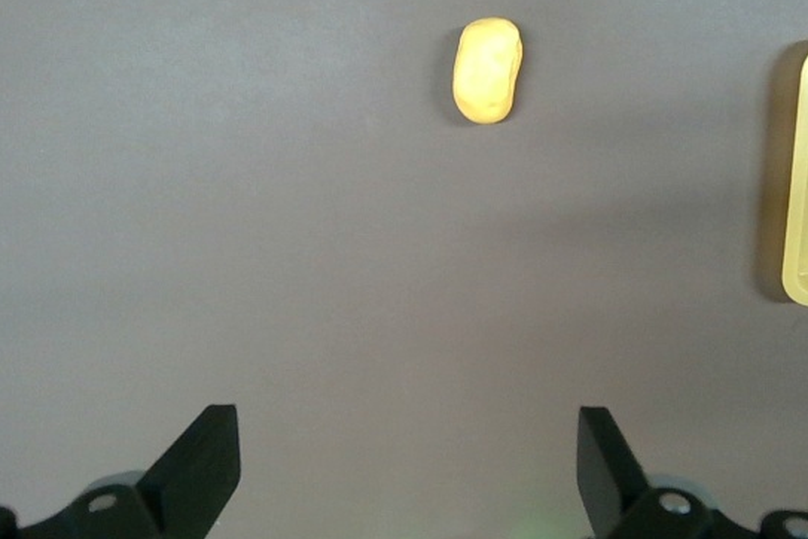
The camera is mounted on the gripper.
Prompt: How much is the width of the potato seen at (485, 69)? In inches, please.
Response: 2.3

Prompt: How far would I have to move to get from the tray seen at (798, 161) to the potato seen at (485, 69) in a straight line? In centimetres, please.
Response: 30.8

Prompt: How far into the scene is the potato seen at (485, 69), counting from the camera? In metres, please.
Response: 0.502

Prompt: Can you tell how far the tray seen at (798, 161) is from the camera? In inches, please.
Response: 21.2

